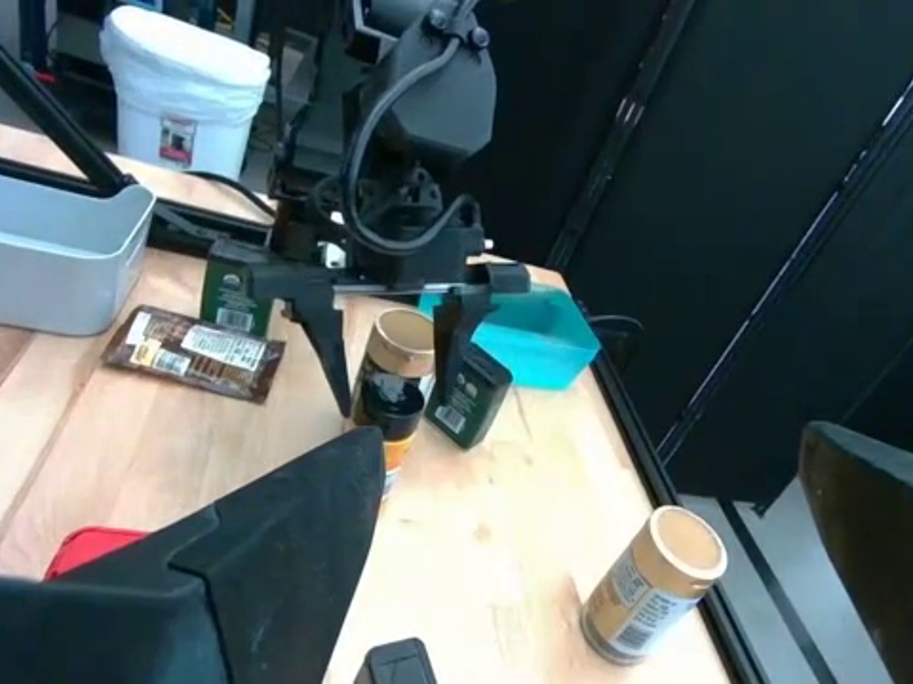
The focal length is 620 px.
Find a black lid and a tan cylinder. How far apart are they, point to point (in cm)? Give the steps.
Black lid: at (394, 399), depth ~ 40.4 cm
Tan cylinder: at (657, 582), depth ~ 39.6 cm
Gap across the image ~ 20.7 cm
Depth gap = 40.4 - 39.6 = 0.8 cm
Distance = sqrt(gap across the image**2 + depth gap**2) = sqrt(20.7**2 + 0.8**2) = 20.7 cm
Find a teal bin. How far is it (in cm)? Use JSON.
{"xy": [558, 344], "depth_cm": 65.3}
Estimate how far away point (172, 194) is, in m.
0.70
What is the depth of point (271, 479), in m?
0.08
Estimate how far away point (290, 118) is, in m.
0.60
